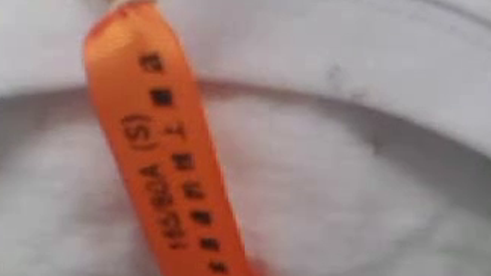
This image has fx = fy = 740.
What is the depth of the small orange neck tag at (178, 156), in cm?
11.0
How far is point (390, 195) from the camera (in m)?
0.117
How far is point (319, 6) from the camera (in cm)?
10.9
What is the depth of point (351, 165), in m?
0.115
